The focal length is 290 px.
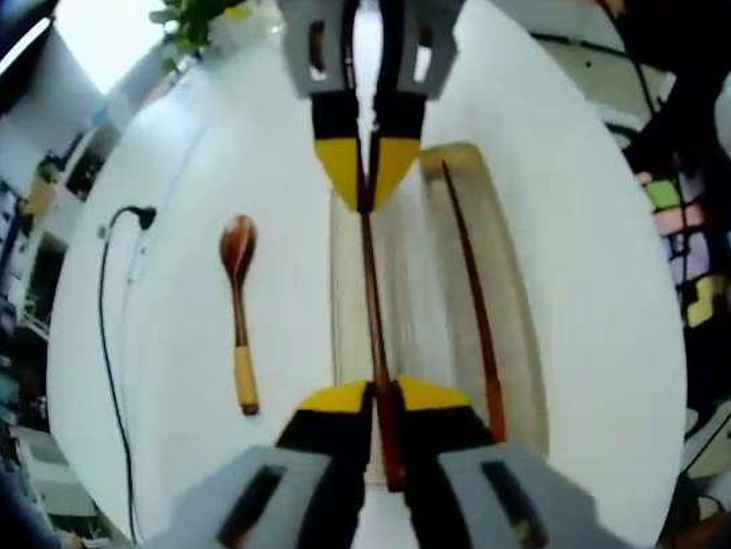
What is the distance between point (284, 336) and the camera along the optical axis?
20.4 cm

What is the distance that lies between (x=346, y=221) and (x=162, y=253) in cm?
24.2

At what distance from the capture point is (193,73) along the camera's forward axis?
1.911 feet

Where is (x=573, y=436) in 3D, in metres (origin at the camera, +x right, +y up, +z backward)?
(0.133, -0.111, -0.126)

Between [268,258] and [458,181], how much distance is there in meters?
0.171

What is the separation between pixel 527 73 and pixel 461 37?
0.145 meters

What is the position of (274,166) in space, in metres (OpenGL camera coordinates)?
(-0.098, 0.112, -0.275)

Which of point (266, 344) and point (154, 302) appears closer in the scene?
point (266, 344)

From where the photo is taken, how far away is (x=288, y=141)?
0.287 meters

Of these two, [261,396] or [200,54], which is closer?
[261,396]

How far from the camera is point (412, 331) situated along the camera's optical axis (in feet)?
0.595

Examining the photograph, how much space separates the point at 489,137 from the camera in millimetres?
221

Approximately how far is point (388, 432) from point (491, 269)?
12.8 cm

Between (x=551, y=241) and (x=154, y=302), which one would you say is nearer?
(x=551, y=241)

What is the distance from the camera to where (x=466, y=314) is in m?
0.175

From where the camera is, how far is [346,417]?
0.257 ft

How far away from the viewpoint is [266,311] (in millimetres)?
215

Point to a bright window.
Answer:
[100, 23]
